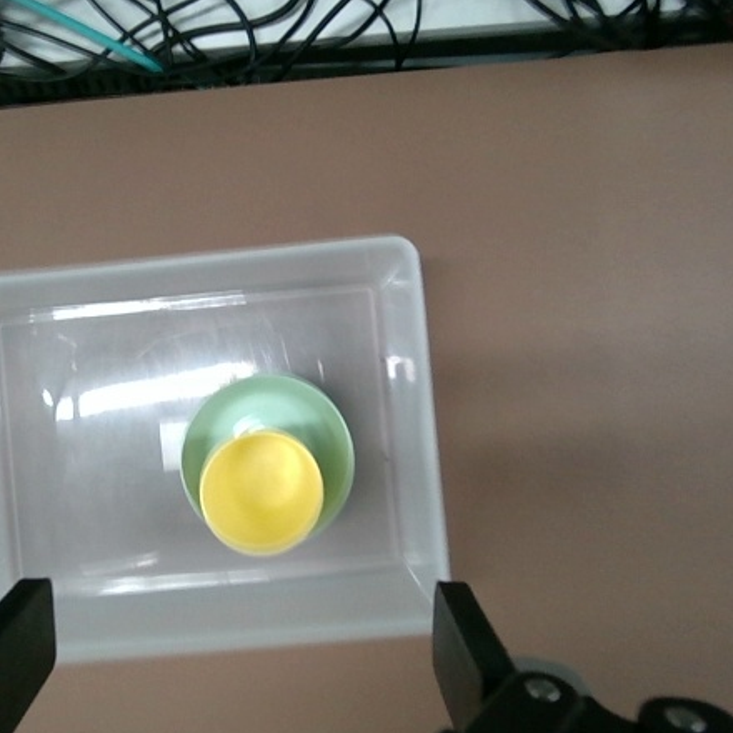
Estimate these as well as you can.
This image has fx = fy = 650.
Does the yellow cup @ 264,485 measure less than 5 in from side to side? yes
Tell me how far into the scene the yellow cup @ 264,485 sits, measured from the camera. 15.6 in
